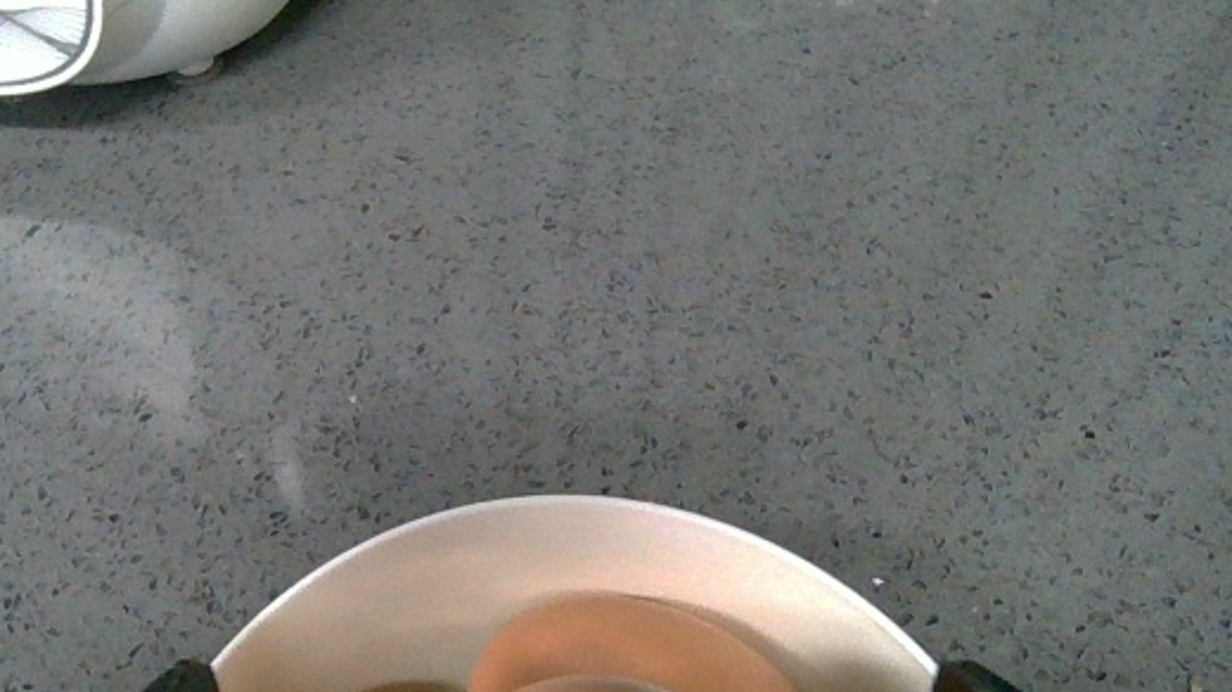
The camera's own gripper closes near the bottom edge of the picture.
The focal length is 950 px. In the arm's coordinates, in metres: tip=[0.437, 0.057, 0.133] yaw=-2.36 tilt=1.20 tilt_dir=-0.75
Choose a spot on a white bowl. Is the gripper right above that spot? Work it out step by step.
White bowl: at (396, 617)
Where the gripper would land: (555, 687)
Gap right in the picture ≈ -0.023 m
Gap up in the picture ≈ 0.027 m
Picture right, in the arm's axes = (cos(yaw), sin(yaw)) = (cos(-2.36), sin(-2.36)) = (-0.710, -0.704)
Picture up, in the arm's axes = (-sin(yaw), cos(yaw)) = (0.704, -0.710)
Move = gap right × picture right + gap up × picture up = -0.023 × (-0.710, -0.704) + 0.027 × (0.704, -0.710) = (0.035, -0.003) m
Goal = tip + move = (0.437, 0.057) + (0.035, -0.003) = (0.472, 0.054) m
Distance to move = √(0.035² + (-0.003)²) = 0.035 m
Lined up (within 0.02 m)? 0.035 ≥ 0.02, so no
